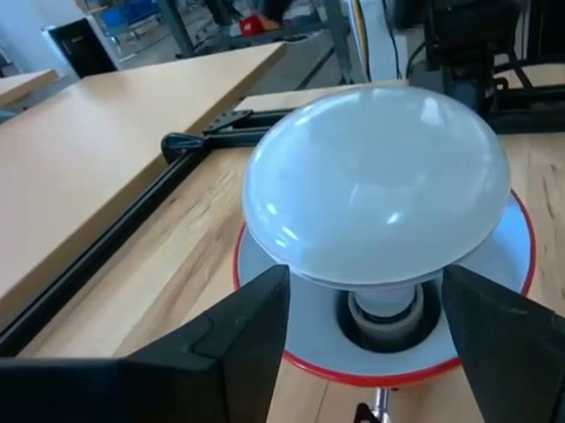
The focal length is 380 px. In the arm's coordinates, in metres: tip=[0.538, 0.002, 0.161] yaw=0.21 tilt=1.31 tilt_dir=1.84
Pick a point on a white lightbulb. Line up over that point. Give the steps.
White lightbulb: pixel (377, 181)
Going straight down, the gripper lands at: (368, 281)
Offset right in the image ≈ 0.008 m
Offset up in the image ≈ 0.027 m
Image right, in the arm's axes = (cos(yaw), sin(yaw)) = (cos(0.21), sin(0.21)) = (0.978, 0.208)
Image up, in the arm's axes = (-sin(yaw), cos(yaw)) = (-0.208, 0.978)
Move = offset right · image right + offset up · image up = 0.008 · (0.978, 0.208) + 0.027 · (-0.208, 0.978) = (0.002, 0.028) m
New position = tip + move = (0.538, 0.002) + (0.002, 0.028) = (0.540, 0.030) m
Distance to move = √(0.002² + 0.028²) = 0.028 m
Already lined up (within 0.02 m)? 0.028 ≥ 0.02, so no
